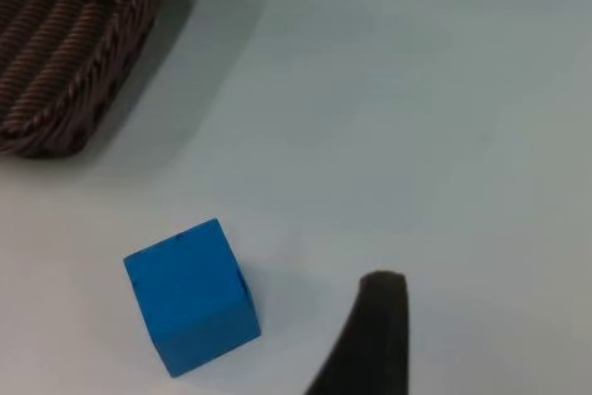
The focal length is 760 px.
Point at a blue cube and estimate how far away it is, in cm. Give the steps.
Pixel: (190, 287)
Endpoints: (167, 240), (218, 355)
Size in the image = sqrt((218 - 167)**2 + (355 - 240)**2) = 126 px
True size ~ 6.4 cm
Depth = focal length * true size / size in the image = 760 * 6.4 / 126 = 38.6 cm
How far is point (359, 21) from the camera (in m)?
0.559
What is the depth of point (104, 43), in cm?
45.4
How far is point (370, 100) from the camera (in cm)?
51.0
